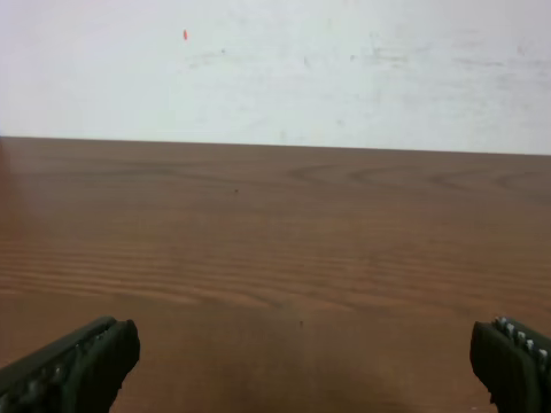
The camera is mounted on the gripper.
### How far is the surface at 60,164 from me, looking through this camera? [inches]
22.8 inches, roughly.

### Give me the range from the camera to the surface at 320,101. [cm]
Depth: 57.6 centimeters.

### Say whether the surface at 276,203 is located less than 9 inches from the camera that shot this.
no

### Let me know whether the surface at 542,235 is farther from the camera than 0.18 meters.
yes

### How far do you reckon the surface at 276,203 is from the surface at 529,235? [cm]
Roughly 29.6 centimeters in a straight line.

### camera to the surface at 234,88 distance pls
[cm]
Somewhere near 58.2 centimeters.

